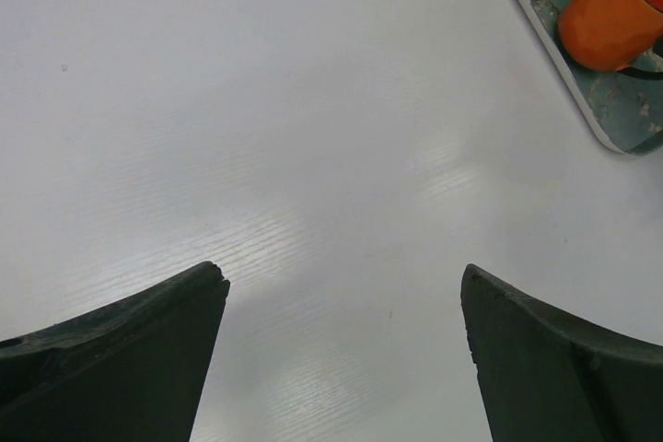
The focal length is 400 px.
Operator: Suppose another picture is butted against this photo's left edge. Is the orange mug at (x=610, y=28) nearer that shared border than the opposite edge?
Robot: no
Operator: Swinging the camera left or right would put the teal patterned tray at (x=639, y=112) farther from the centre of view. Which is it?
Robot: left
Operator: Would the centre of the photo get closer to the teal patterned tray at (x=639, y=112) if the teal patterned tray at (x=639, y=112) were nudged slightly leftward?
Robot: yes
